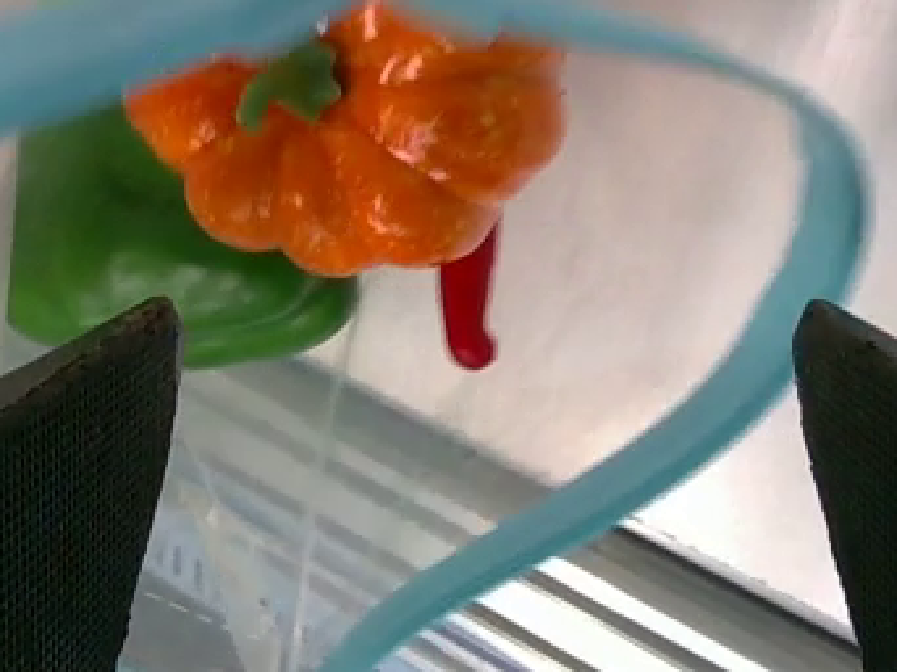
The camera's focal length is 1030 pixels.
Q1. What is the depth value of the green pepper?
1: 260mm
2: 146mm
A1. 1

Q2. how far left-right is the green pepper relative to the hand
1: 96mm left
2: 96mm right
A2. 1

